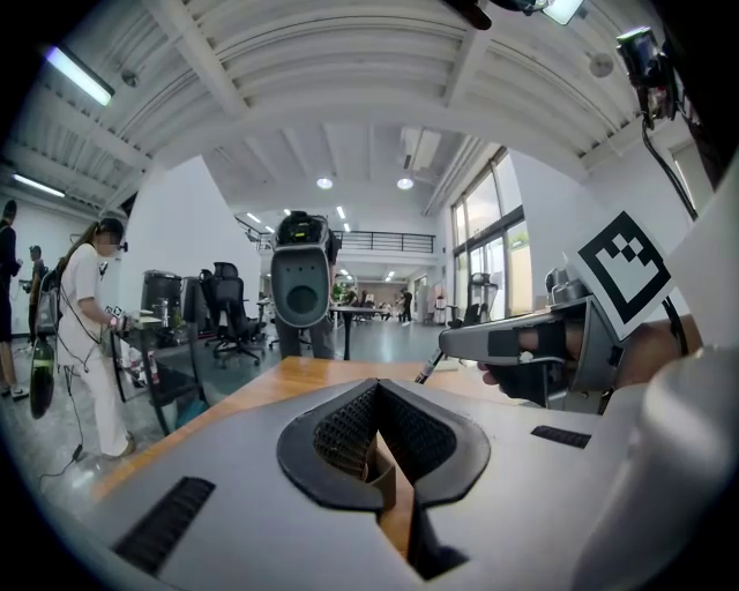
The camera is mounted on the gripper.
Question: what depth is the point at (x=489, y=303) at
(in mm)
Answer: 2075 mm.

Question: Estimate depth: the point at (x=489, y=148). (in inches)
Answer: 114.6 in.

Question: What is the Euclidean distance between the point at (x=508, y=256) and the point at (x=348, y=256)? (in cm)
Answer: 495.6 cm.

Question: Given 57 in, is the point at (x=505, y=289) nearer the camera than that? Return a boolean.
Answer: False

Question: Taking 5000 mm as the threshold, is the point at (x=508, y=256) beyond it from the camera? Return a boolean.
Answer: False

